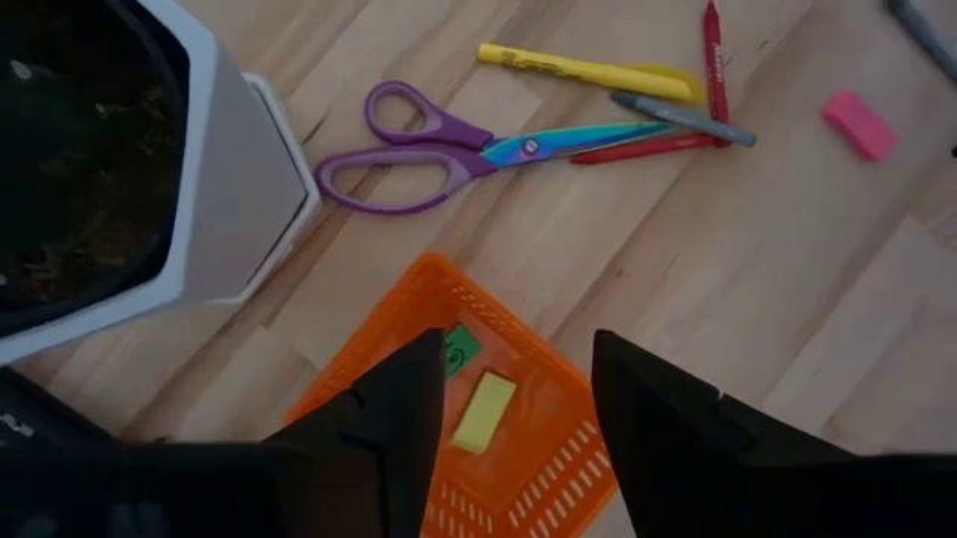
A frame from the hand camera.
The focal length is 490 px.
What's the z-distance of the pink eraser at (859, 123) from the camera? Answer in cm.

From where the picture was taken, the pink eraser at (859, 123) is about 30.4 centimeters away.

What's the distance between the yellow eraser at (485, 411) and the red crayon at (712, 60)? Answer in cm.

The direct distance between the yellow eraser at (485, 411) and the red crayon at (712, 60) works out to 25.2 centimeters.

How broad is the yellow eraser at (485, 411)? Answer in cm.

Width-wise, the yellow eraser at (485, 411) comes in at 2.1 centimeters.

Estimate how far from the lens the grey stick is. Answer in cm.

From the lens, the grey stick is about 28.6 centimeters away.

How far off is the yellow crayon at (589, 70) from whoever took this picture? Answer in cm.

In this image, the depth of the yellow crayon at (589, 70) is roughly 28.0 centimeters.

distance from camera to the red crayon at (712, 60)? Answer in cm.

Measured from the camera, the red crayon at (712, 60) is 29.3 centimeters away.

